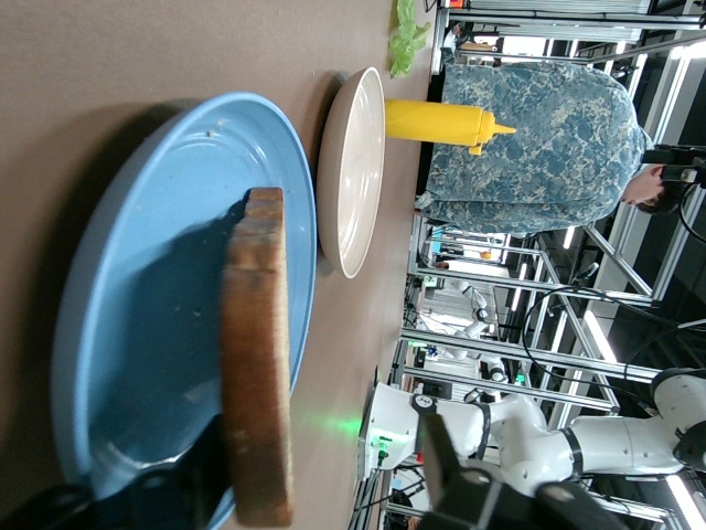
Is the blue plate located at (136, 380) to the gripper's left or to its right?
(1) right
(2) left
2
